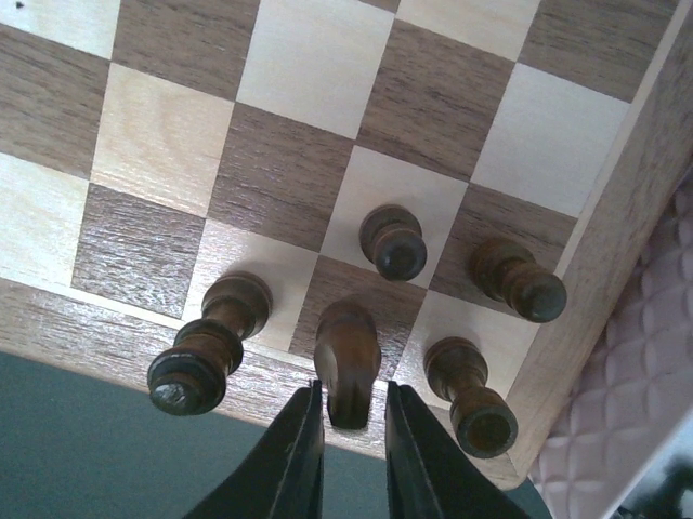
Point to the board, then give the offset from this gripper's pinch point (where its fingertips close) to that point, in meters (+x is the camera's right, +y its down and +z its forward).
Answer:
[162, 141], offset (-0.047, -0.063, 0.008)

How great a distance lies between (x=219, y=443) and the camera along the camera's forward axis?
0.15 m

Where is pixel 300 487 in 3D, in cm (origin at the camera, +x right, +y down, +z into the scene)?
(-0.6, 3.4, 6.3)

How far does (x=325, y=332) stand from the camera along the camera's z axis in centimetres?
10.2

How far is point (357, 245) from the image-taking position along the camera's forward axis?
11.1 cm

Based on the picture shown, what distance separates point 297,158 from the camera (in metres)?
0.10

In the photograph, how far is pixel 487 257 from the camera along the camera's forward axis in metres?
0.10

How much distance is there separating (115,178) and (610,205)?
0.13 meters

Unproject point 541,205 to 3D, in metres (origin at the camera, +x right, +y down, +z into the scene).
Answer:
(0.051, -0.014, 0.108)

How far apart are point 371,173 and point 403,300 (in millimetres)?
35

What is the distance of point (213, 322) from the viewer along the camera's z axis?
83 millimetres

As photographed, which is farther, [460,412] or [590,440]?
[590,440]

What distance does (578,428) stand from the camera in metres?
0.12

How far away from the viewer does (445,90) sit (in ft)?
0.33

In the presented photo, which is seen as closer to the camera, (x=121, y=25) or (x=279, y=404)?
(x=121, y=25)

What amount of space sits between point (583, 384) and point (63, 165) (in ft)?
0.51

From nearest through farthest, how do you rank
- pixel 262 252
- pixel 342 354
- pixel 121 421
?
1. pixel 342 354
2. pixel 262 252
3. pixel 121 421

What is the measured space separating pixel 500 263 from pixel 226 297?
6.5 cm
